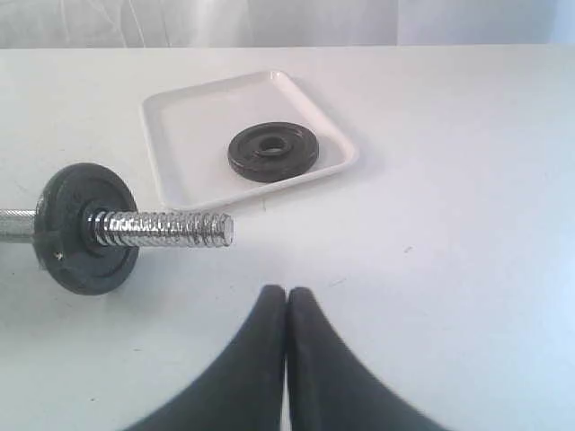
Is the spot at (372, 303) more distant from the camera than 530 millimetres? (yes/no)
No.
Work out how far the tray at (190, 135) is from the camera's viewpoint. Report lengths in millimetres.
485 millimetres.
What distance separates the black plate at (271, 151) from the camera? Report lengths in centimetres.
43.7 centimetres.
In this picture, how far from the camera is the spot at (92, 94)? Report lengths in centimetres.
59.1 centimetres.
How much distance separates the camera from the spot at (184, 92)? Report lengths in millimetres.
558 millimetres.
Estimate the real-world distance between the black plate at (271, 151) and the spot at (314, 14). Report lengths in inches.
14.5 inches.
